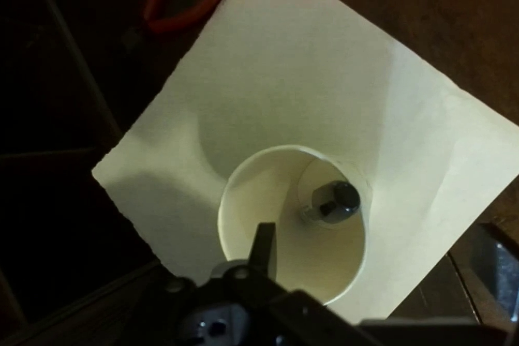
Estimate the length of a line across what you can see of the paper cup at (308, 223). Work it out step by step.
Real span ≈ 8.3 cm
Endpoints: (227, 183), (364, 252)
Span in pixels = sqrt((364 - 227)^2 + (252 - 183)^2) = 153 px
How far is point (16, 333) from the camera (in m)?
0.235
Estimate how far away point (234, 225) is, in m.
0.223
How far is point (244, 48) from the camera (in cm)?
30.9
